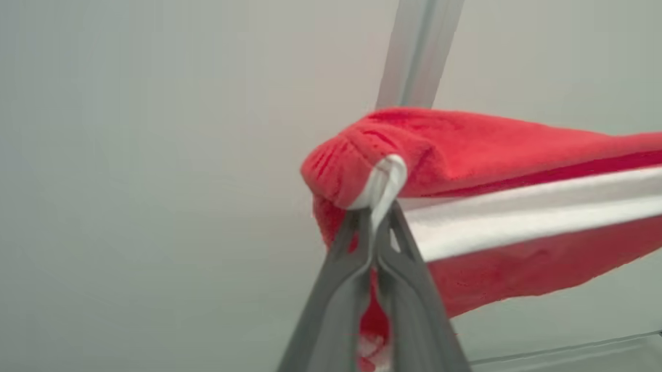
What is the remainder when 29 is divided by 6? Five
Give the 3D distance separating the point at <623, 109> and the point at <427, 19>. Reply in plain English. My estimate is 12.9 inches.
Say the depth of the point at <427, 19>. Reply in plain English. About 14.0 inches from the camera.
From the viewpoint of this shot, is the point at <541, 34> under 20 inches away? Yep.
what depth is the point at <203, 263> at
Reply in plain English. 17.1 inches from the camera.
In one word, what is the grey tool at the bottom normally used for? Grasping
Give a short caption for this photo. Gripper holding red and white fabric
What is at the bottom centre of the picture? Grey gripper fingers
